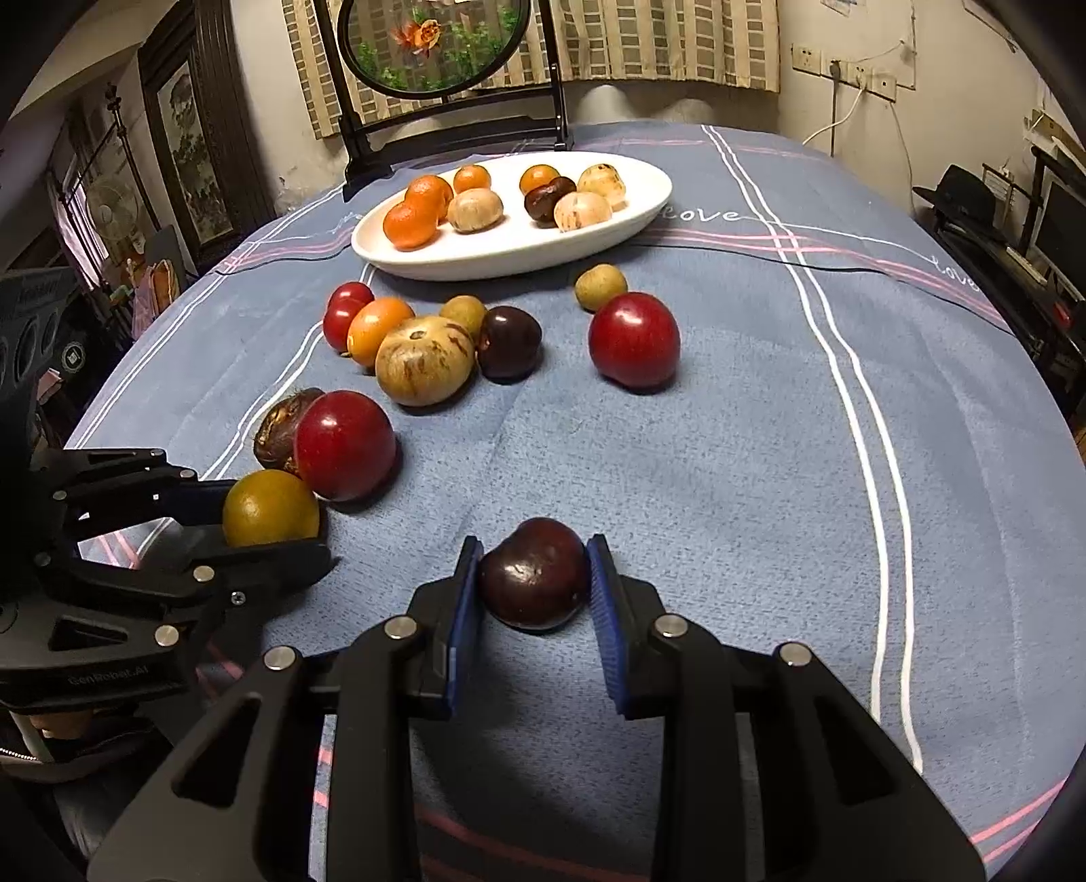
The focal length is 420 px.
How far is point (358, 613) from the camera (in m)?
0.12
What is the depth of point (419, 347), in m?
0.16
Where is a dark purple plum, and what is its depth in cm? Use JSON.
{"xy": [533, 574], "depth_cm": 10.2}
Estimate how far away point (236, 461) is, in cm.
18.1
